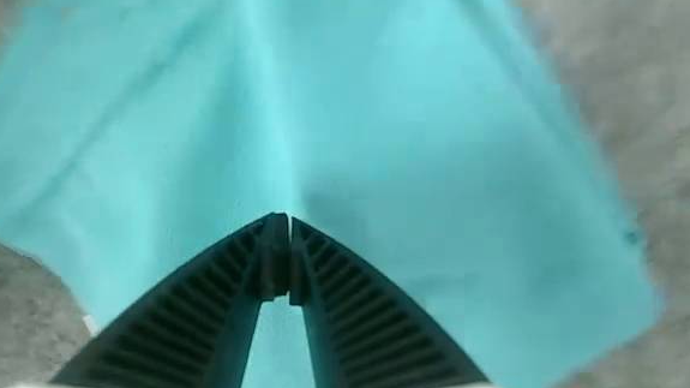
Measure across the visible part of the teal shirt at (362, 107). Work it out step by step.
Actual size ≈ 17.3 cm
Edge pixels: (4, 43), (595, 149)
Size in the image = sqrt((595 - 4)^2 + (149 - 43)^2) = 600 px
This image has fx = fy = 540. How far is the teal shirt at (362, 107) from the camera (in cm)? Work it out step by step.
Distance from the camera = focal length * actual size / size in the image = 540 * 17.3 / 600 = 15.6 cm
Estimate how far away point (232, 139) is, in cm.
15.8
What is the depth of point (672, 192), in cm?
16.8
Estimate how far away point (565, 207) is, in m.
0.168
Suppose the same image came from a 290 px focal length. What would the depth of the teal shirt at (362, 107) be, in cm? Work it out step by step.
Distance from the camera = focal length * actual size / size in the image = 290 * 17.3 / 600 = 8.4 cm
